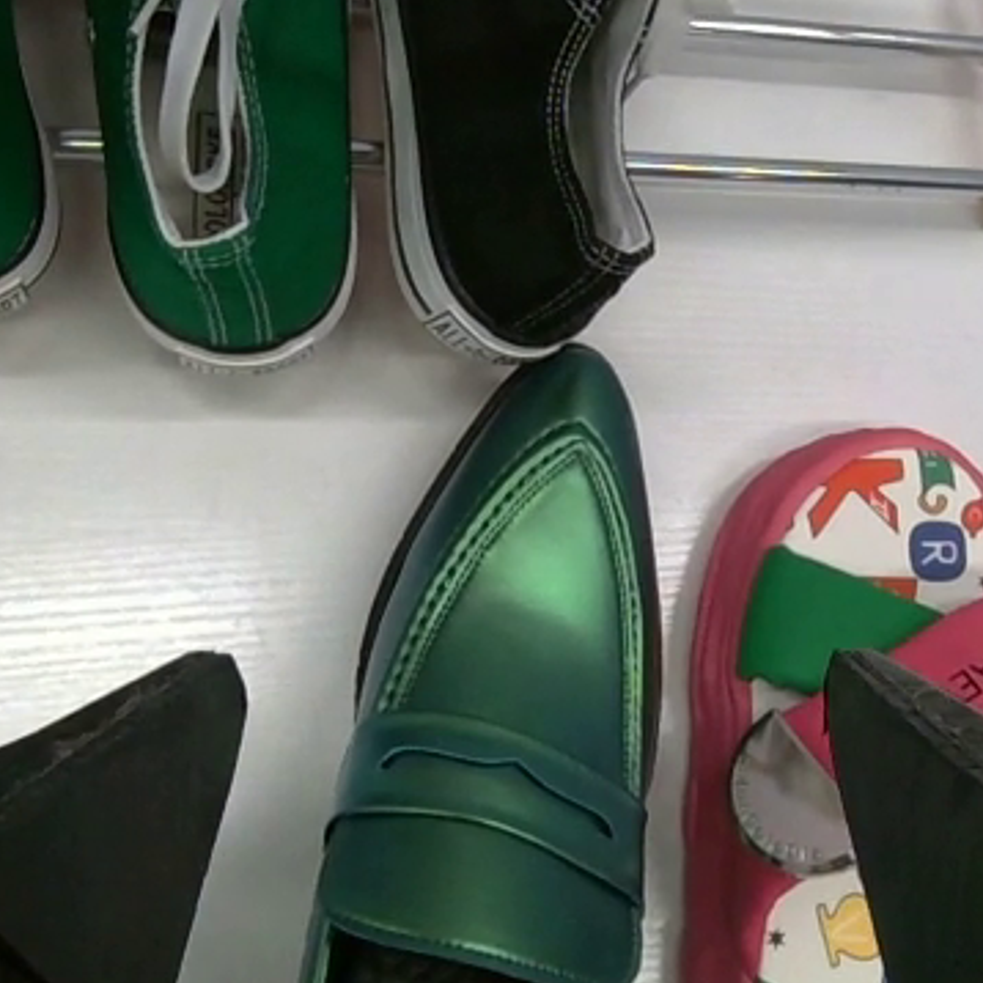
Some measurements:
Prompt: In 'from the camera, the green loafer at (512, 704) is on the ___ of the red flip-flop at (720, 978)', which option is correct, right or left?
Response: Left.

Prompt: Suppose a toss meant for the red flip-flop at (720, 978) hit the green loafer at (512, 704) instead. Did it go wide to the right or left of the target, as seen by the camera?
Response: Left.

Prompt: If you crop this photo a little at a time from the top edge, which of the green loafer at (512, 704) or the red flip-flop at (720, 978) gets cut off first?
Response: The green loafer.

